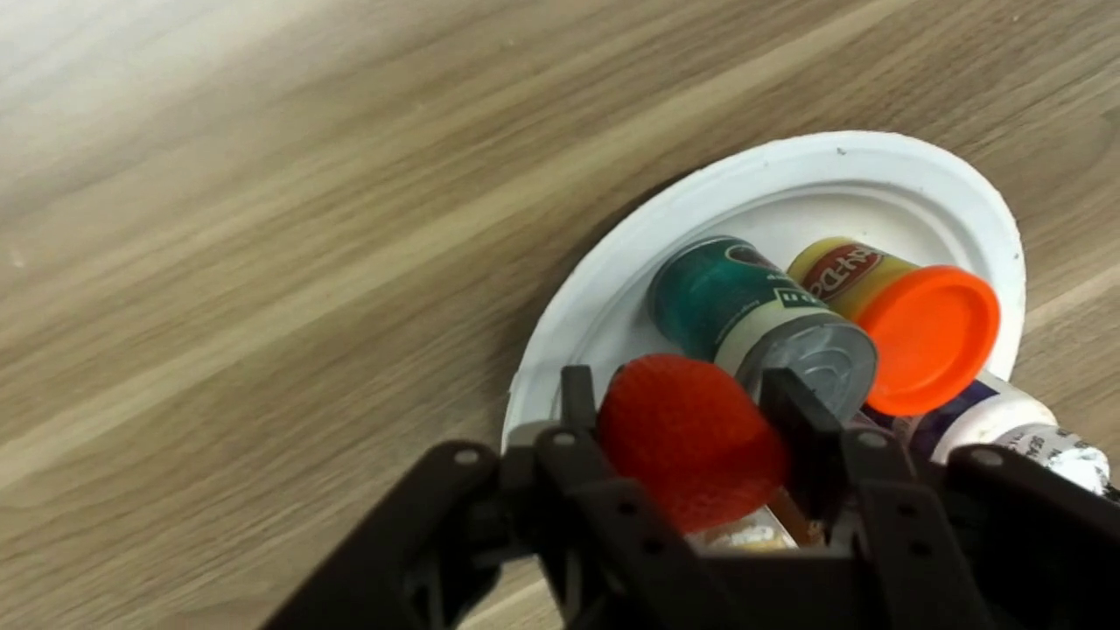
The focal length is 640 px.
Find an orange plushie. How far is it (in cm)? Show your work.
Location: (687, 437)
Edge pixels: (619, 370), (759, 506)
Size in pixels = sqrt((759 - 619)^2 + (506 - 370)^2) = 195 px
Physical size ≈ 4.4 cm
Depth = focal length * physical size / size in pixels = 640 * 4.4 / 195 = 14.4 cm
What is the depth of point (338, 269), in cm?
20.2
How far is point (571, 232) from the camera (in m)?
0.22
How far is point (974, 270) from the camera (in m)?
0.25
